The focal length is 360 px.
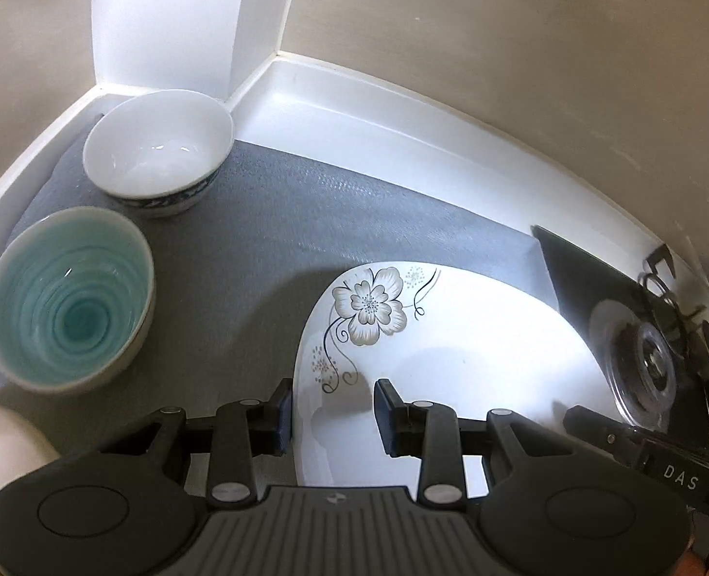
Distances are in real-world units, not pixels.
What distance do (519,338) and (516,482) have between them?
0.555 feet

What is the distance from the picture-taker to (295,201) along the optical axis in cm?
29.6

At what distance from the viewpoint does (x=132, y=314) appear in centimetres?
19.5

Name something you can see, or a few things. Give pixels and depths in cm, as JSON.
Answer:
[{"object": "grey mat", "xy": [272, 238], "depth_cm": 27.3}, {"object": "teal bowl", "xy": [68, 301], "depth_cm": 19.0}, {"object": "metal burner", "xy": [641, 354], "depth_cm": 30.8}]

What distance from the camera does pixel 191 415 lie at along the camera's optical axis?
0.629ft

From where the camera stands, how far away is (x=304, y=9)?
30.8 centimetres

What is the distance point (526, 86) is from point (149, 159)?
41.1 cm

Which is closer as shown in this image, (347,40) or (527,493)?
(527,493)

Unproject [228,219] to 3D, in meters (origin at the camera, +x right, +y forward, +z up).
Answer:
(-0.098, 0.269, 0.055)

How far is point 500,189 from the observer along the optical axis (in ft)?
1.382

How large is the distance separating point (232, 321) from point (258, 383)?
0.149ft

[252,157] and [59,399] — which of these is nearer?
[59,399]

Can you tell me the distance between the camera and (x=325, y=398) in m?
0.154

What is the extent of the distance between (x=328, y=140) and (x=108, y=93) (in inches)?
9.26

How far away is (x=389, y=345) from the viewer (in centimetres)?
19.2

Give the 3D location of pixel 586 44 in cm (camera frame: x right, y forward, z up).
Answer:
(27.1, 28.3, 28.6)

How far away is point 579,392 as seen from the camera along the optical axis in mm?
198

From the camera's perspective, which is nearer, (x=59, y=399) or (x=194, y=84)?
(x=59, y=399)
